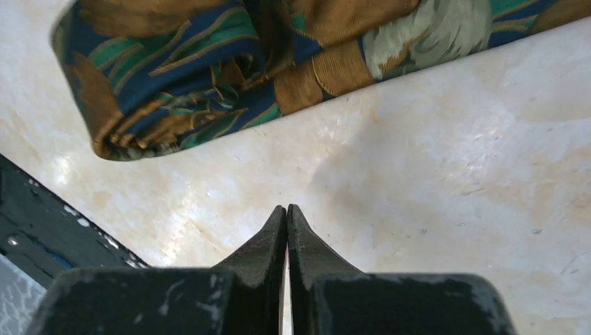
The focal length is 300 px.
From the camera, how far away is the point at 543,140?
132 mm

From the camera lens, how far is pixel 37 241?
0.938 feet

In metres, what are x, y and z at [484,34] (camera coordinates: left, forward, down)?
(-0.081, 0.127, -0.058)

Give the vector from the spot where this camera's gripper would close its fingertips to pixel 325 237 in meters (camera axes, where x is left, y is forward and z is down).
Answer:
(-0.022, 0.034, 0.021)

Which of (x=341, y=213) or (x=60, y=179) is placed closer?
(x=341, y=213)

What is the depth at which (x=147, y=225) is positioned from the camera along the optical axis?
23.4 cm

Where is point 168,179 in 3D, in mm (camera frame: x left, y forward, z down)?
(90, 213, 7)

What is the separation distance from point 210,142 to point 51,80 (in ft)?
0.463

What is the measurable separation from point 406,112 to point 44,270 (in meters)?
0.358

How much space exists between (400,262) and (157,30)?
0.548 ft

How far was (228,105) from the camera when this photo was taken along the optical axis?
0.475 ft

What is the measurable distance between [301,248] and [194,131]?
0.115m

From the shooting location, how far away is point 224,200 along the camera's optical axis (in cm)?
20.2

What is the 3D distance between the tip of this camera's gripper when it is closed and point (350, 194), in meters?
0.041

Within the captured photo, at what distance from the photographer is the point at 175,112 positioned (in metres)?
0.138

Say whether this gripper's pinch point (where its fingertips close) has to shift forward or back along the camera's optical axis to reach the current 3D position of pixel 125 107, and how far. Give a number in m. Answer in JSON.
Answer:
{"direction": "back", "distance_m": 0.027}

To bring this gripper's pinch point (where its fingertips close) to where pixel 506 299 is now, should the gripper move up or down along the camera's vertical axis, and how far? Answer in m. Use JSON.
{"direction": "down", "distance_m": 0.048}

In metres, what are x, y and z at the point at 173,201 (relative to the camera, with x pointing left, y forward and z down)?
(0.088, 0.217, 0.023)

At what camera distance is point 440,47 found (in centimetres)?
13.4

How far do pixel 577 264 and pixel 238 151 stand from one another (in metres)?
0.184

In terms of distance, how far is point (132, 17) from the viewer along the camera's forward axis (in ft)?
0.394

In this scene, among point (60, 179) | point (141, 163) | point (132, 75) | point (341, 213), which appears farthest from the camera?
point (60, 179)

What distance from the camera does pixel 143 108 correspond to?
12.6cm

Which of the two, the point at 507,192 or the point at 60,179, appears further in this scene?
the point at 60,179

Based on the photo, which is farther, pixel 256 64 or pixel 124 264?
pixel 124 264

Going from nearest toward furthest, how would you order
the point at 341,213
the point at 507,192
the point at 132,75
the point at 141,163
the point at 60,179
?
the point at 132,75
the point at 507,192
the point at 341,213
the point at 141,163
the point at 60,179

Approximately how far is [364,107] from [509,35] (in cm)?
6.6
